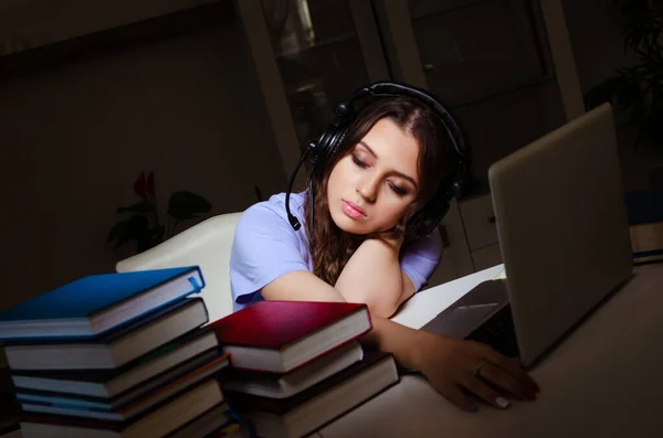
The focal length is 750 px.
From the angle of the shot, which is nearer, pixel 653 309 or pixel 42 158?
pixel 653 309

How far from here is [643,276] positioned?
3.49 ft

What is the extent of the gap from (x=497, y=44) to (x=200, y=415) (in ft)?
8.84

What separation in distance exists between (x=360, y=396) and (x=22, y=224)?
256 cm

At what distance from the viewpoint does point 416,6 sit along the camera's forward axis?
3.05 m

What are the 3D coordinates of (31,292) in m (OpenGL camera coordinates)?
(-1.23, -0.30, -3.07)

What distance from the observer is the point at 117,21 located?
2.77 metres

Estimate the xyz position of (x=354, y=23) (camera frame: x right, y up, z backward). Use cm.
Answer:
(9, 80, -305)

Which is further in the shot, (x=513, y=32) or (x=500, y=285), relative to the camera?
(x=513, y=32)

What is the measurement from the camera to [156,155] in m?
3.17

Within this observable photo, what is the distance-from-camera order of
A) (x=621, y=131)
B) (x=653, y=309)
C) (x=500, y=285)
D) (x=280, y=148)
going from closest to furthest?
(x=653, y=309) → (x=500, y=285) → (x=280, y=148) → (x=621, y=131)

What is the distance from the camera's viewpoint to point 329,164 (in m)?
1.24

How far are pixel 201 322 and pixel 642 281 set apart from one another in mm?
610

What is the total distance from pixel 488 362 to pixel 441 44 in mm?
2476

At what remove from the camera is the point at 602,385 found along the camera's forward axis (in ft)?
2.47

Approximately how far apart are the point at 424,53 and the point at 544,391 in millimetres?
2472

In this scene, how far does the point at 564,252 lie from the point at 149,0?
2.34m

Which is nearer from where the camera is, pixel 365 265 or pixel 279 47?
pixel 365 265

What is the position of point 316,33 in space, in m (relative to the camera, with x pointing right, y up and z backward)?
(-0.06, 0.75, -3.03)

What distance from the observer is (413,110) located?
122 cm

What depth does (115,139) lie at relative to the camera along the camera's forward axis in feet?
10.3

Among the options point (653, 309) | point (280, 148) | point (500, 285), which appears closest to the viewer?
point (653, 309)

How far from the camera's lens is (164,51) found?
3.12m
